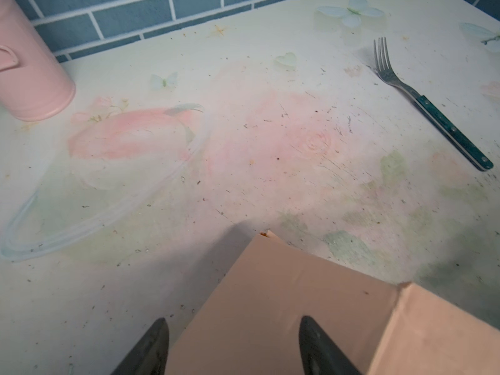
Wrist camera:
In this wrist-cam shot, is the fork at [449, 130] right of the fingers? (yes/no)
Yes.

Tell me which way, left or right, the TCP should go for the box at [397, 330].
Right.

How far is the fork at [449, 130] in front of your fingers, counting only the direction they point? Roughly is fine. Spell it out.
Twenty-one centimetres.

